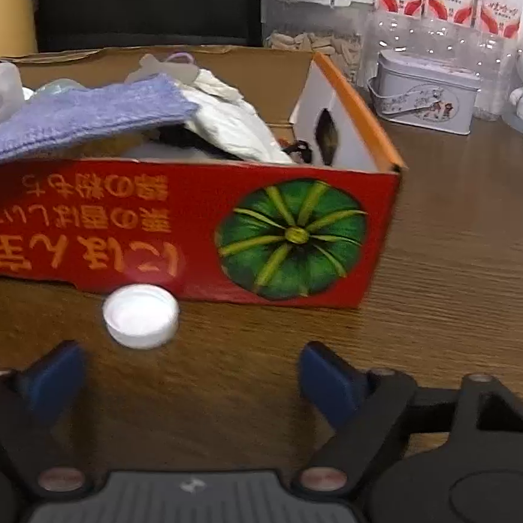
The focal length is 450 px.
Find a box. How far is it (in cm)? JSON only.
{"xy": [205, 230], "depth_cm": 17.3}
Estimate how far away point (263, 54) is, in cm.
33.7
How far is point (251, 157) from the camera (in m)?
0.20
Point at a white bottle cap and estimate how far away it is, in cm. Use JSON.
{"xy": [138, 312], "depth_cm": 18.0}
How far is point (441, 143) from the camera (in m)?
0.37
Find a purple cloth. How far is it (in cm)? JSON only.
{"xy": [72, 117], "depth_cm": 15.4}
